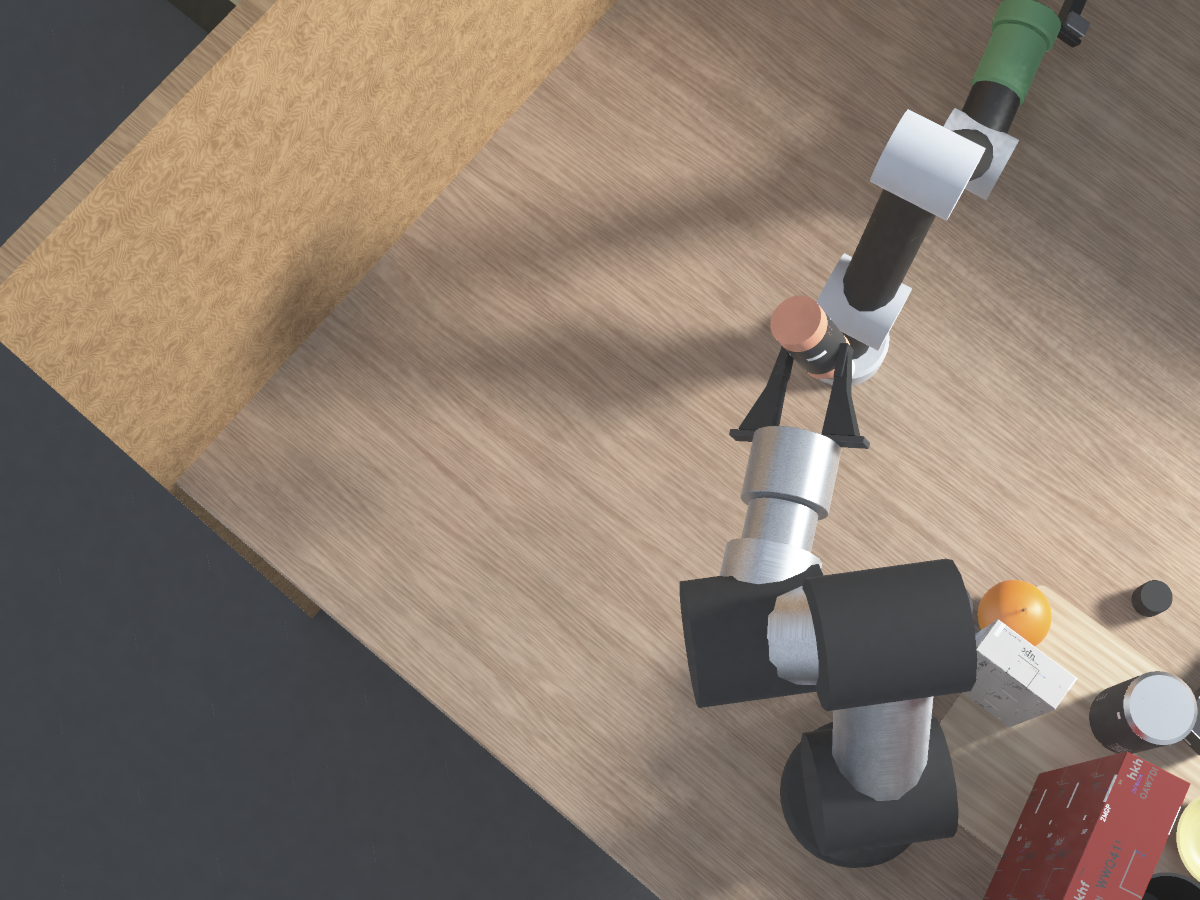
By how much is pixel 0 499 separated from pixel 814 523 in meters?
1.595

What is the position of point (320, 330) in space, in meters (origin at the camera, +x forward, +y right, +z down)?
(1.742, -0.287, -0.123)

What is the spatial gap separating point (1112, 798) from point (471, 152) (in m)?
0.907

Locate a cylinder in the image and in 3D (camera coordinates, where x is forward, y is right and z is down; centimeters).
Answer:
[1152,598], at (164.1, 53.4, 14.3)

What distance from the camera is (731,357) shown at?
5.685 ft

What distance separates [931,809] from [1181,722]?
0.881 ft

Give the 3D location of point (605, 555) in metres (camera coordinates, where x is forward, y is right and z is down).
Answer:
(1.683, 0.005, 0.105)

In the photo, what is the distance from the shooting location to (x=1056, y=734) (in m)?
1.635

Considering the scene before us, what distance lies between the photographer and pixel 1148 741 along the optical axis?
1.516m

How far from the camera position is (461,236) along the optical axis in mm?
1767

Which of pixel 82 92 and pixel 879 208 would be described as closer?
pixel 879 208

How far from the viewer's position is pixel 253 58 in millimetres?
1264

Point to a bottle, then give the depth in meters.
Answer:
(808,336), 1.410 meters

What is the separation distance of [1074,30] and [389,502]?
2.786 ft

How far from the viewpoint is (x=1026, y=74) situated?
1.703 meters

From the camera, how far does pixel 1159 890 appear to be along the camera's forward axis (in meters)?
1.571

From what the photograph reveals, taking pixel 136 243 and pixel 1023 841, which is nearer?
pixel 136 243

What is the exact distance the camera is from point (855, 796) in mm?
1411

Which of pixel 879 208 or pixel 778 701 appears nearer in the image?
pixel 879 208
